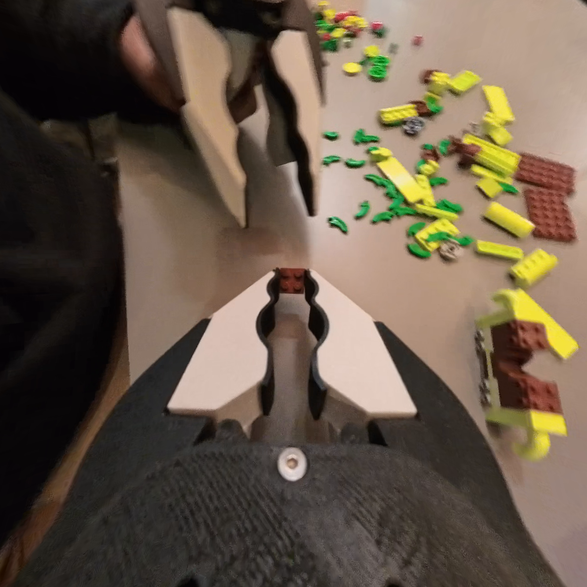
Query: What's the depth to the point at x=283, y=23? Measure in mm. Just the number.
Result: 139
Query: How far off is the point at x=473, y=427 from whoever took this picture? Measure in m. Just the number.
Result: 0.060
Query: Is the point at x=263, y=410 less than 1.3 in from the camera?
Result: no
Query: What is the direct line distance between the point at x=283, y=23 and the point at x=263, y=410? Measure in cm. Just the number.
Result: 19.8
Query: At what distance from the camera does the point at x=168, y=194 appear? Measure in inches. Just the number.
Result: 8.1
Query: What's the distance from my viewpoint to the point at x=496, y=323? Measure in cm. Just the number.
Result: 15.5
